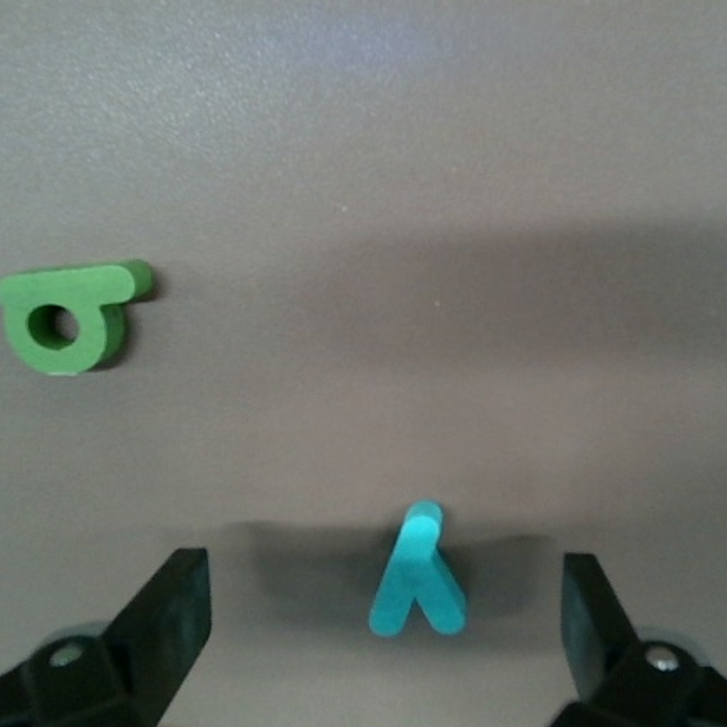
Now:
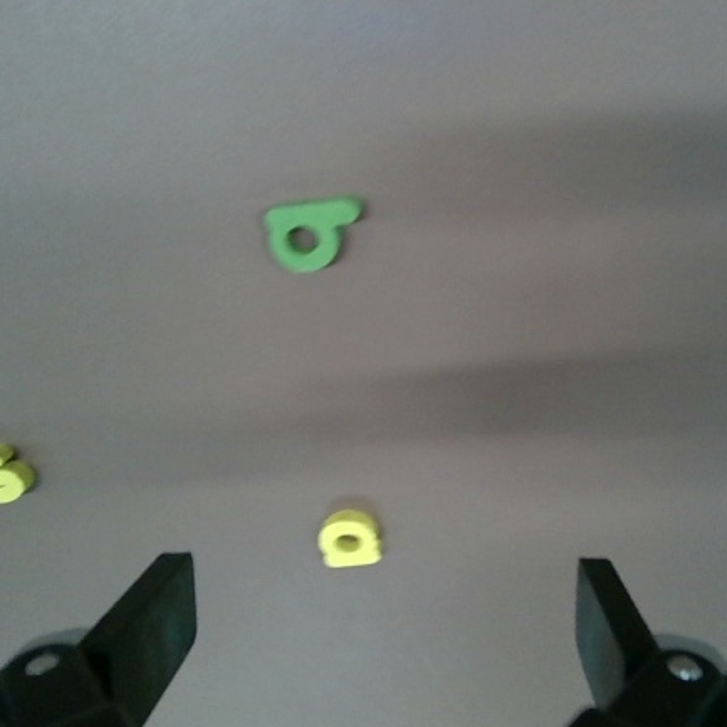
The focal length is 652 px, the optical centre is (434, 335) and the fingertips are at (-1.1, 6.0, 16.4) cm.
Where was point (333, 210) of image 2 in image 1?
[98, 281]
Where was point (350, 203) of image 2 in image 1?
[124, 271]
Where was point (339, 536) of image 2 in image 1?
out of view
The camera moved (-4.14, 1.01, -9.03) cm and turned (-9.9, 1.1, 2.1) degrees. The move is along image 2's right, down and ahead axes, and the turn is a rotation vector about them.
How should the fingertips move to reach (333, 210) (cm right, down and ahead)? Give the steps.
In image 1: (98, 281)
Lens distortion: small
Corrected for the turn = (98, 281) rotated by (9.9, -1.1, -2.1) degrees = (68, 177)
Parallax in x = 68 - 333 = -265 px
Pixels from centre = 68 - 434 = -366 px
Depth = (focal length * move right - pixels from centre * move ahead) / parallax = (652 * (-4.14) - (-366) * (-9.03)) / (-265) = (-2699.28 - 3304.98) / (-265) = -6004.26 / (-265) = 22.7 cm
Right of the camera = (x - centre x) * depth / focal length = (333 - 434) * 22.7 / 652 = -3.5 cm
Down from the camera = (y - centre y) * depth / focal length = (210 - 335) * 22.7 / 652 = -4.4 cm
From the fingertips = (right, down, depth) - fingertips = (-3.5, -4.4, 22.7) - (-1.1, 6.0, 16.4) = (-2.4, -10.4, 6.3) cm
Between the fingers? no
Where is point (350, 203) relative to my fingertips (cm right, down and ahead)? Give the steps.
In image 1: (124, 271)
Lens distortion: small
Corrected for the turn = (124, 271) rotated by (9.9, -1.1, -2.1) degrees = (94, 165)
Parallax in x = 94 - 350 = -256 px
Pixels from centre = 94 - 434 = -340 px
Depth = (focal length * move right - pixels from centre * move ahead) / parallax = (652 * (-4.14) - (-340) * (-9.03)) / (-256) = (-2699.28 - 3070.2) / (-256) = -5769.48 / (-256) = 22.5 cm
Right of the camera = (x - centre x) * depth / focal length = (350 - 434) * 22.5 / 652 = -2.9 cm
Down from the camera = (y - centre y) * depth / focal length = (203 - 335) * 22.5 / 652 = -4.6 cm
From the fingertips = (right, down, depth) - fingertips = (-2.9, -4.6, 22.5) - (-1.1, 6.0, 16.4) = (-1.8, -10.6, 6.1) cm
Between the fingers? no
